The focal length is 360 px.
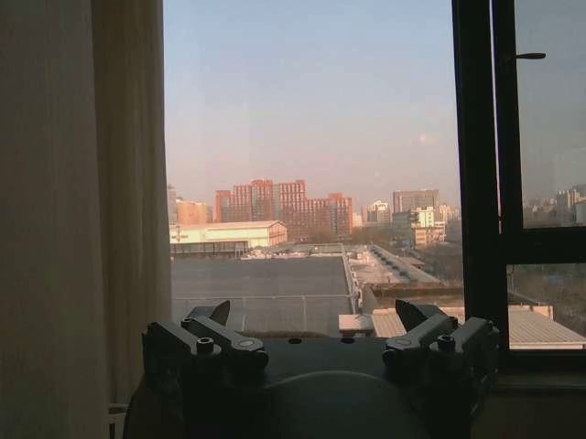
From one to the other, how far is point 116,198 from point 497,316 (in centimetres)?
142.0

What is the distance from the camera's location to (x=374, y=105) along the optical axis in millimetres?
1344

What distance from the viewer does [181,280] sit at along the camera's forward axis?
1.43 meters

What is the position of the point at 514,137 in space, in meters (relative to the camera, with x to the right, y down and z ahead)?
(0.794, -0.314, 1.296)

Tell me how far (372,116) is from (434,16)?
420 mm

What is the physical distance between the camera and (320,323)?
141.3 centimetres

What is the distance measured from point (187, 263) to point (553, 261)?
4.469ft

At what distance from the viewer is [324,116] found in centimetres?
135.6

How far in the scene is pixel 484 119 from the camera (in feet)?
4.26

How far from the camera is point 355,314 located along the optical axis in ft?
4.61

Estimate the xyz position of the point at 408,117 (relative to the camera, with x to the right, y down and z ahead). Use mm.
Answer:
(426, -397, 1339)

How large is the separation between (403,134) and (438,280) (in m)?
0.56

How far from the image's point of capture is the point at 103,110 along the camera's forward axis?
125.5 centimetres

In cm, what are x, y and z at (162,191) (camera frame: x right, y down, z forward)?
(-48.1, -12.0, 132.3)

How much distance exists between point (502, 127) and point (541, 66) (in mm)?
246

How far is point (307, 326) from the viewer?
1.42 meters

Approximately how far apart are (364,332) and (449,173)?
67.7cm

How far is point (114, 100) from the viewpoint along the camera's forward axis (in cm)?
126.0
